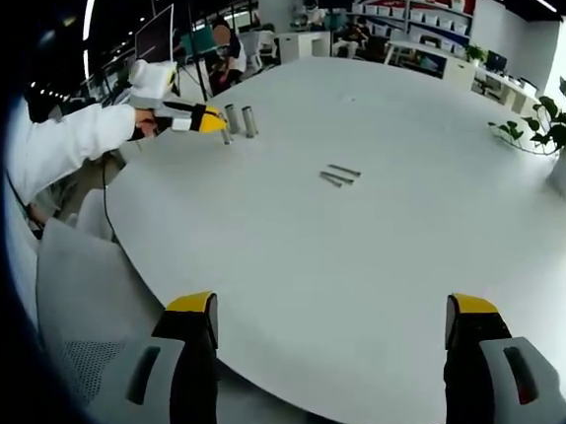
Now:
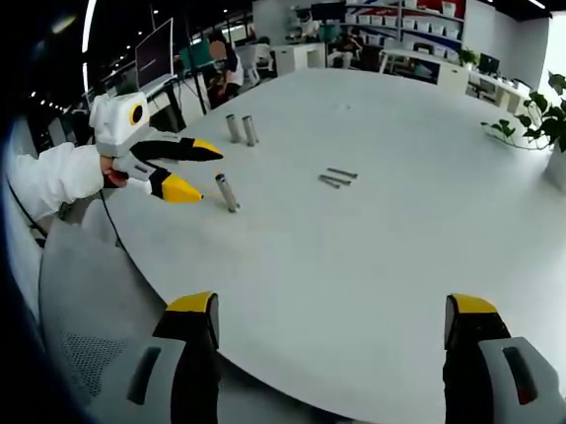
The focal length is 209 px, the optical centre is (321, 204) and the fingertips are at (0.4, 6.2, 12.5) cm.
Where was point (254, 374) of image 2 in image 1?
[250, 379]
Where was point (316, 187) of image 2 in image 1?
[318, 184]
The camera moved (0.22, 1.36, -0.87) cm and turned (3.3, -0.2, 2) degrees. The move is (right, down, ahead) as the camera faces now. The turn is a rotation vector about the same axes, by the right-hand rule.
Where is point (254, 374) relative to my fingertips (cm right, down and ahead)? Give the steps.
In image 1: (250, 379)
Lens distortion: too large to triangulate
Depth by eye ≈ 14.3 cm
Right of the camera ≈ -6.3 cm
Down from the camera ≈ 16.2 cm
Offset = (right, down, depth) - fingertips = (-6.3, 16.2, 14.3) - (0.4, 6.2, 12.5) = (-6.7, 10.0, 1.8) cm
Between the fingers? no
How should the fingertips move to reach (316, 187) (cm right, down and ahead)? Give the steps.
In image 1: (318, 184)
Lens distortion: small
With the camera's turn undone = (318, 184) rotated by (-3.3, 0.2, -2) degrees = (318, 196)
Parallax in y = 196 - 187 = 9 px, too small to triangulate
Depth by eye ≈ 31.3 cm
Right of the camera ≈ -0.6 cm
Down from the camera ≈ -2.5 cm
Offset = (right, down, depth) - fingertips = (-0.6, -2.5, 31.3) - (0.4, 6.2, 12.5) = (-1.0, -8.7, 18.8) cm
Between the fingers? no
